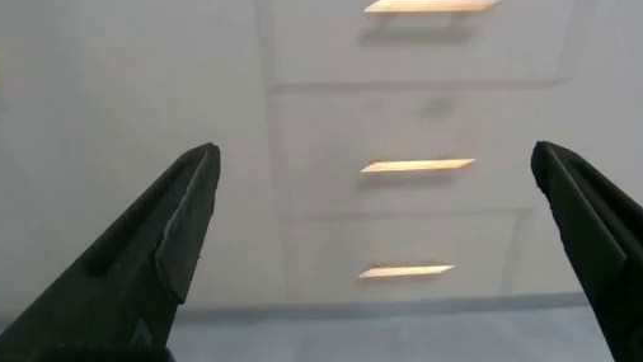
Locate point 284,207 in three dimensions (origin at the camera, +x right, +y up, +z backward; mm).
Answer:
(-61, -44, -702)

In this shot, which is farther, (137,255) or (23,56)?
(23,56)

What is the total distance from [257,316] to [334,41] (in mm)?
598

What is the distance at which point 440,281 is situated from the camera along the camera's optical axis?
82.1 cm

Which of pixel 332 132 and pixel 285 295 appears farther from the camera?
pixel 285 295

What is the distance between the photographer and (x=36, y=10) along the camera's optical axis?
51.2 centimetres

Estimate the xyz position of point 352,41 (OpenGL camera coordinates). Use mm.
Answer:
(41, 183, -536)

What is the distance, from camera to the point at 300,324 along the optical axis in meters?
0.865

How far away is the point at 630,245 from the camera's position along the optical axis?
8.3cm

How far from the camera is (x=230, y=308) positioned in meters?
0.895

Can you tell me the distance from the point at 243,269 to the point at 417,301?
368mm

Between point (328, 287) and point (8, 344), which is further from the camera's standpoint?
point (328, 287)

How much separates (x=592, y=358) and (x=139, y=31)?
95.8cm

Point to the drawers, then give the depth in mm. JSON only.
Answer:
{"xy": [432, 5], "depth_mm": 501}

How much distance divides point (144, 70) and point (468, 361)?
2.465 feet

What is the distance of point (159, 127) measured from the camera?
609 millimetres

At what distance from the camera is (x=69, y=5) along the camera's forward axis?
50.9 centimetres

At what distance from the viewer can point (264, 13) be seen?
514 mm
